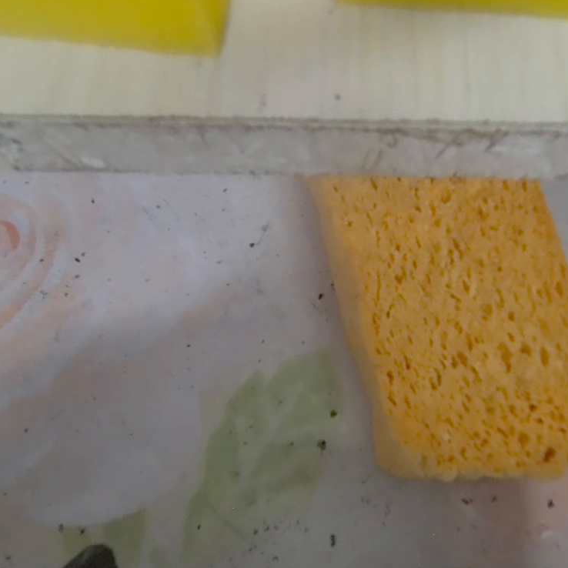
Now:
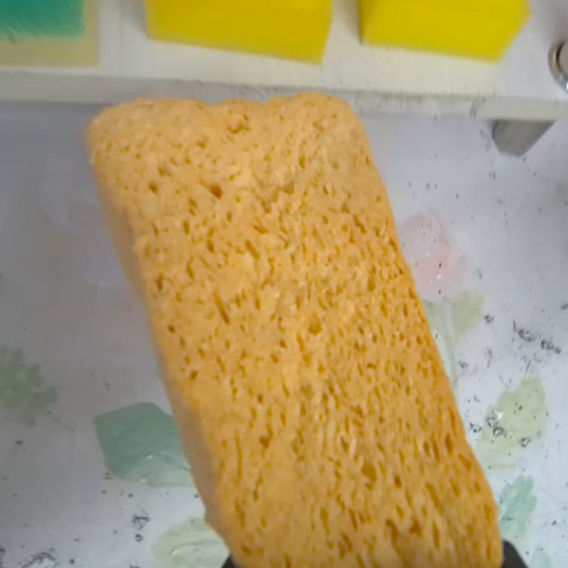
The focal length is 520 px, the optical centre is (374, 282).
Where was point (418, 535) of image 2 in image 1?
moved
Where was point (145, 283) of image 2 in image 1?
moved
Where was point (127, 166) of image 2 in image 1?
moved
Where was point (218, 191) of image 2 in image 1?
moved
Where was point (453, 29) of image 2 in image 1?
out of view
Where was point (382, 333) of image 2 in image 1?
moved
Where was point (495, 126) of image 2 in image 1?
out of view
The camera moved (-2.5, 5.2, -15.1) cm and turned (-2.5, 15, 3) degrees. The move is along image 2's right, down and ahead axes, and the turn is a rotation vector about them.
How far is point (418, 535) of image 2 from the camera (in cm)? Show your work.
Match in image 1: it moved, so can't triangulate
Depth by eye: about 8.2 cm
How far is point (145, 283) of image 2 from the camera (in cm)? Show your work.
Match in image 1: it moved, so can't triangulate
Depth by eye: about 8.5 cm
